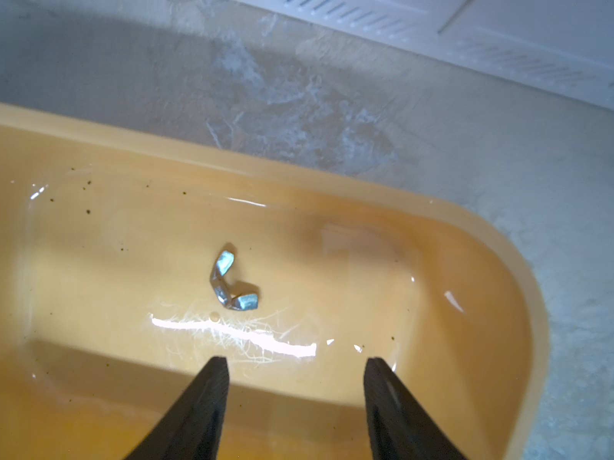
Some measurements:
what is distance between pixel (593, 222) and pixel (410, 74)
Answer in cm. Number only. 12.7
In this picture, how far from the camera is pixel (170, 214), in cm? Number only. 13.8
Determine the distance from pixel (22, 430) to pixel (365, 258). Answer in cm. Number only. 19.6
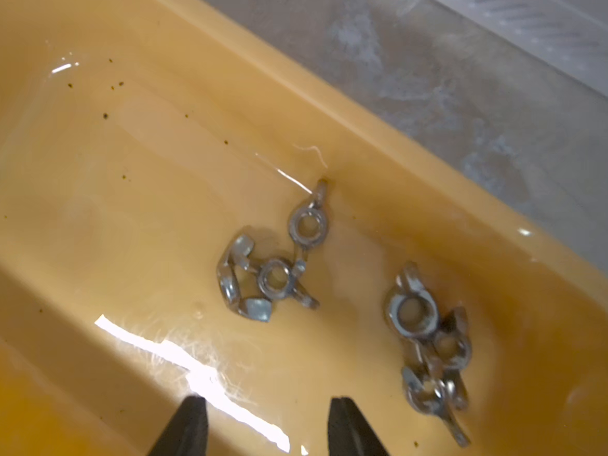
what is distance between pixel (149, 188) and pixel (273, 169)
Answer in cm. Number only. 5.4
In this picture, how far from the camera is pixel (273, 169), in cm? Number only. 14.5
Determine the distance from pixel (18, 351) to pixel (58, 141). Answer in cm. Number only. 9.0
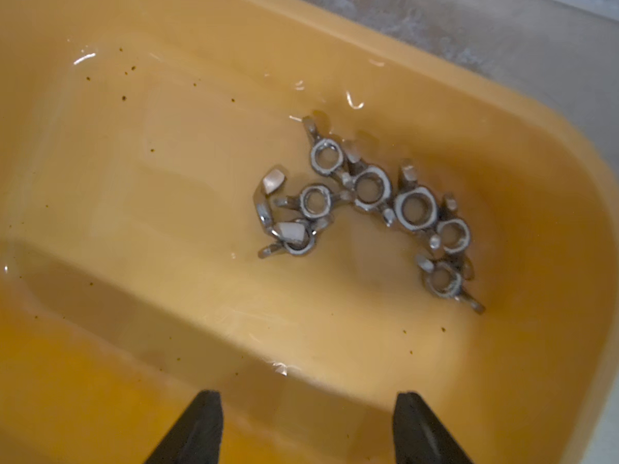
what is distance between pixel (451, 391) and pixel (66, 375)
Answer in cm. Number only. 17.0
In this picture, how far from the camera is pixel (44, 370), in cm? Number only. 15.3
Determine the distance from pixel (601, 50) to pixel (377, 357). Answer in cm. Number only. 16.4
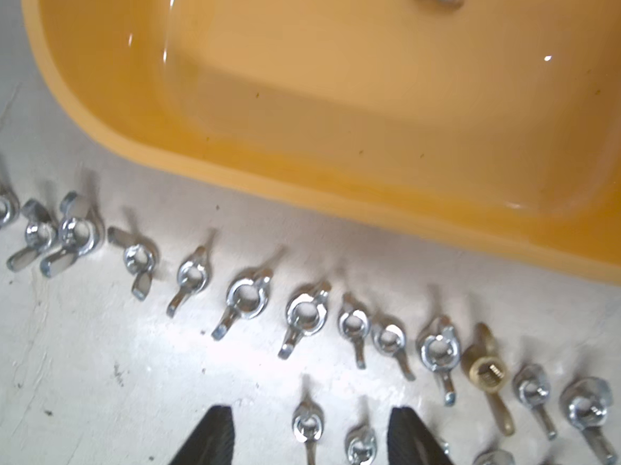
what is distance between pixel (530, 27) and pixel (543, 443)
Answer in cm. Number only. 19.2
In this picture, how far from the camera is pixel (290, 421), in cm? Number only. 19.3
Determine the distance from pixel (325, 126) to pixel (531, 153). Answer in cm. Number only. 9.8
